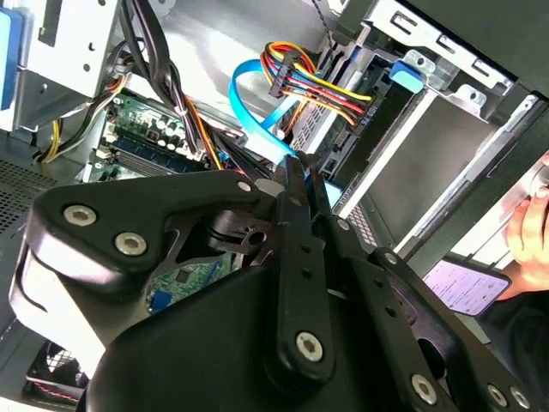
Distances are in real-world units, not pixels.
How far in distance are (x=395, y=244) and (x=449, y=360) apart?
16.9cm

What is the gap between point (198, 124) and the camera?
270mm

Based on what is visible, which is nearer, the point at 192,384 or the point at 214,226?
the point at 192,384

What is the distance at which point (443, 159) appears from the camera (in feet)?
0.780

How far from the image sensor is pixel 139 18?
18.0cm

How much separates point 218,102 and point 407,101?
19.9 cm

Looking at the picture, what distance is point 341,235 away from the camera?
0.122m

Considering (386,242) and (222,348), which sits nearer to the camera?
(222,348)

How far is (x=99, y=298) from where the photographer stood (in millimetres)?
70

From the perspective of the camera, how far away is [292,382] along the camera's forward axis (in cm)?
6.1

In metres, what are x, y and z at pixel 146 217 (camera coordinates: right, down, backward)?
(-0.030, 0.003, -0.080)

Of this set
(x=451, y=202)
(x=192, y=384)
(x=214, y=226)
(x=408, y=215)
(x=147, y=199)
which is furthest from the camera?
(x=408, y=215)

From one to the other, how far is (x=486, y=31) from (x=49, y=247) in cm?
18.0

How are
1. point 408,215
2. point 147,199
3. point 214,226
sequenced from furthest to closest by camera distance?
point 408,215, point 214,226, point 147,199

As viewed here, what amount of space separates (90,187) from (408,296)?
0.099 m

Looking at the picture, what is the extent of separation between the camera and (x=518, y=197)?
0.400m

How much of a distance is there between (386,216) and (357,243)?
0.173 m

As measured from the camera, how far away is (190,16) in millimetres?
292

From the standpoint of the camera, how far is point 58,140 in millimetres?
325

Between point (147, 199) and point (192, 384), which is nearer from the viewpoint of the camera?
point (192, 384)

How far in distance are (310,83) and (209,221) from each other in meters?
0.101

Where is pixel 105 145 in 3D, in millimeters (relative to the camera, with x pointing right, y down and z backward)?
(-155, -53, -312)

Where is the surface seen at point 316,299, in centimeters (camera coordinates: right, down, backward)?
(1.0, 2.2, -7.9)
